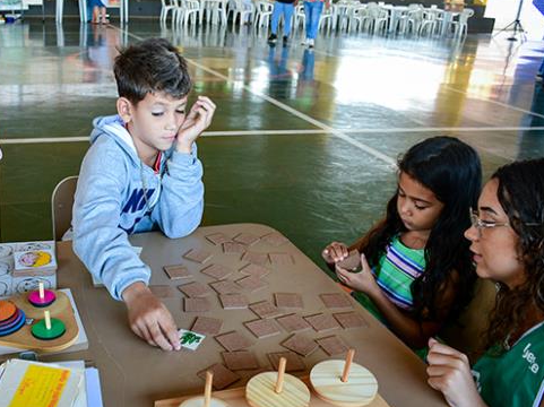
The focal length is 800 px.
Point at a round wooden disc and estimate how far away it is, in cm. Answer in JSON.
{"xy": [344, 390], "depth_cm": 116.6}
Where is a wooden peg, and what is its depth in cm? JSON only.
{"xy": [207, 395], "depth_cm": 108.6}
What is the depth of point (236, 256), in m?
1.641
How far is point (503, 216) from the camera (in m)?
1.307
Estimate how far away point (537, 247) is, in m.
1.264
